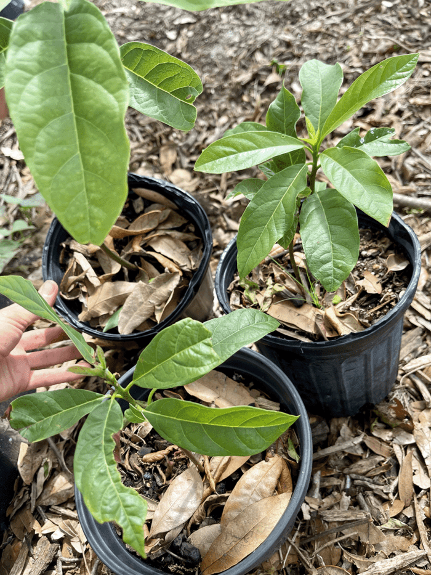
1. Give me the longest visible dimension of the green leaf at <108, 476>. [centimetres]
9.3 cm
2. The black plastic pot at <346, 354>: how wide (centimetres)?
14.8 cm
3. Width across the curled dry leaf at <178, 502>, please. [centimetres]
2.7 cm
